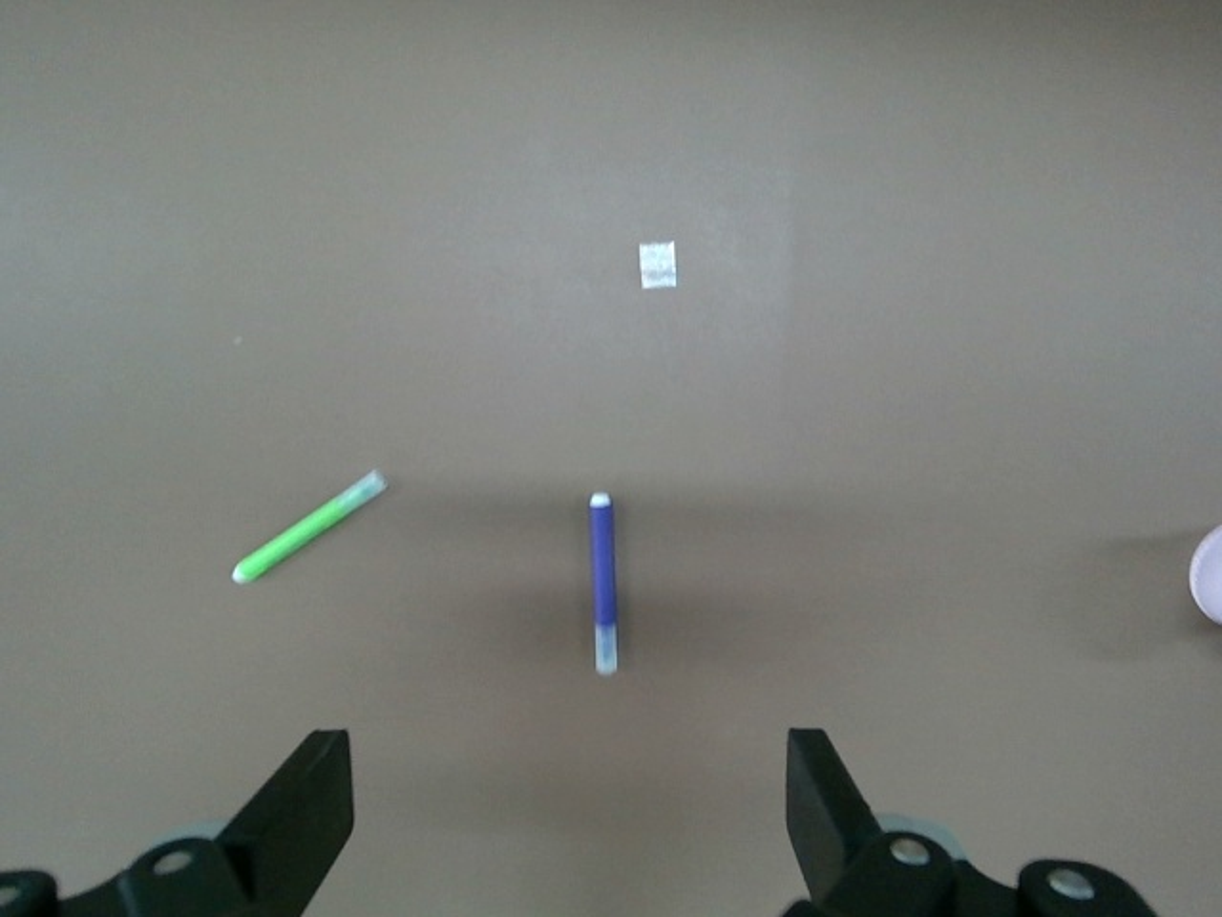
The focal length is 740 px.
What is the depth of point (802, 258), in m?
0.503
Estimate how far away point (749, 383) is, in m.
0.518
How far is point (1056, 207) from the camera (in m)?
0.492
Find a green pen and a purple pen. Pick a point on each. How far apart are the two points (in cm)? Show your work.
Green pen: at (371, 486), depth ≈ 53.6 cm
Purple pen: at (600, 505), depth ≈ 52.5 cm
Offset across the image ≈ 16.7 cm
Depth offset = 53.6 - 52.5 = 1.1 cm
Straight-line distance = √(offset across the image² + depth offset²) = √(16.7² + 1.1²) = 16.7 cm
